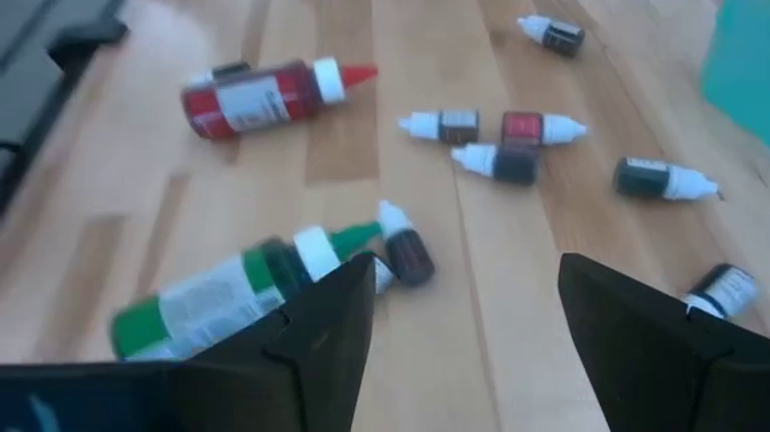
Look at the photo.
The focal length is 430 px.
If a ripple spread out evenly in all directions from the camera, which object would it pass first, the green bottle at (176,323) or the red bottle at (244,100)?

The green bottle.

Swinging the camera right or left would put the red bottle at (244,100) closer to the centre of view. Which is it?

Left.

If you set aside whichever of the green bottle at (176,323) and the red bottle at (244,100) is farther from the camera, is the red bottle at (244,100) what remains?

No.

